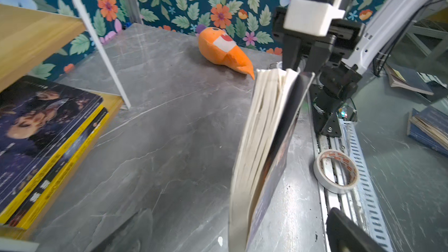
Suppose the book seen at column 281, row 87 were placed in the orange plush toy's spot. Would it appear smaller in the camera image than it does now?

yes

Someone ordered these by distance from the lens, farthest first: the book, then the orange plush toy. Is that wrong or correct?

wrong

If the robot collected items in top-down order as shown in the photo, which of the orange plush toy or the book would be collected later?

the book

